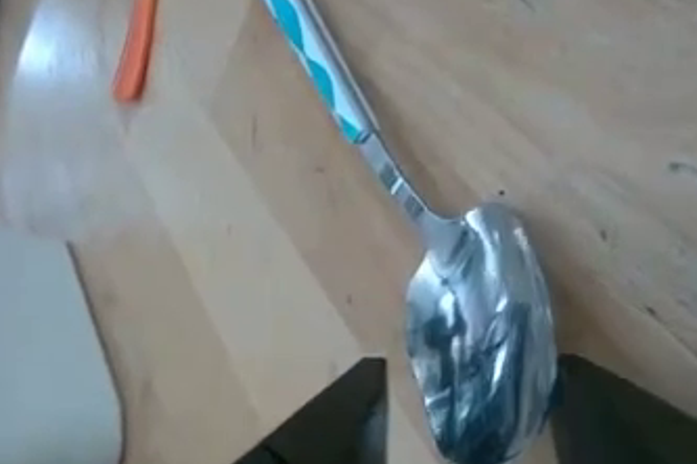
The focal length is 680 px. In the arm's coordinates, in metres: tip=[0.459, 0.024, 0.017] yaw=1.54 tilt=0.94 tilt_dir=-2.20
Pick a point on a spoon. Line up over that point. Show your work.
Spoon: pixel (478, 337)
Going straight down, the gripper lands at: (461, 377)
Gap right in the image ≈ 0.004 m
Gap up in the image ≈ 0.006 m
Image right, in the arm's axes = (cos(yaw), sin(yaw)) = (cos(1.54), sin(1.54)) = (0.031, 1.000)
Image up, in the arm's axes = (-sin(yaw), cos(yaw)) = (-1.000, 0.031)
Move = gap right · image right + gap up · image up = 0.004 · (0.031, 1.000) + 0.006 · (-1.000, 0.031) = (-0.006, 0.004) m
Target = tip + move = (0.459, 0.024) + (-0.006, 0.004) = (0.453, 0.028) m
Distance to move = √((-0.006)² + 0.004²) = 0.007 m
Lined up to begin with (within 0.02 m)? 0.007 < 0.02, so yes
